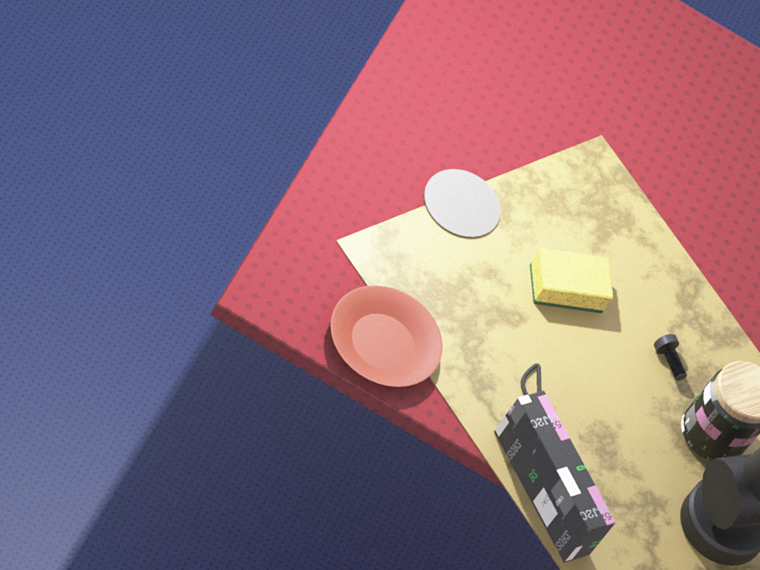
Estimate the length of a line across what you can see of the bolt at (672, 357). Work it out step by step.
Real size ≈ 5.8 cm
Opposite edges: (662, 336), (683, 378)
Size in pixels = √((683 - 662)² + (378 - 336)²) = 47 px
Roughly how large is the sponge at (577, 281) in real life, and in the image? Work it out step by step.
Real size ≈ 10.1 cm
Opposite edges: (531, 275), (611, 286)
Size in pixels = √((611 - 531)² + (286 - 275)²) = 81 px
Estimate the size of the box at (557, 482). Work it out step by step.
Real size ≈ 19.5 cm
Opposite edges: (515, 402), (593, 550)
Size in pixels = √((593 - 515)² + (550 - 402)²) = 167 px
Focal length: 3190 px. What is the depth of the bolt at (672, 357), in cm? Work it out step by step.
Distance from the camera = focal length · real size / size in pixels = 3190 · 5.8 / 47 = 393.7 cm
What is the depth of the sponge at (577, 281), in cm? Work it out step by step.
Distance from the camera = focal length · real size / size in pixels = 3190 · 10.1 / 81 = 397.8 cm
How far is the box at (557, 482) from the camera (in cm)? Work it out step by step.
Distance from the camera = focal length · real size / size in pixels = 3190 · 19.5 / 167 = 372.5 cm
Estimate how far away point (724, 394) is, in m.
3.804
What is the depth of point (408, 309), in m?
3.841
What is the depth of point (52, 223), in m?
4.506
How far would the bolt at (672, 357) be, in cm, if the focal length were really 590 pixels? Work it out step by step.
Distance from the camera = focal length · real size / size in pixels = 590 · 5.8 / 47 = 72.8 cm
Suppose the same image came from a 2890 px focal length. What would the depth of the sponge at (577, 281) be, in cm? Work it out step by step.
Distance from the camera = focal length · real size / size in pixels = 2890 · 10.1 / 81 = 360.4 cm
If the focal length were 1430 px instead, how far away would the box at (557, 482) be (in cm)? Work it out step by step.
Distance from the camera = focal length · real size / size in pixels = 1430 · 19.5 / 167 = 167.0 cm
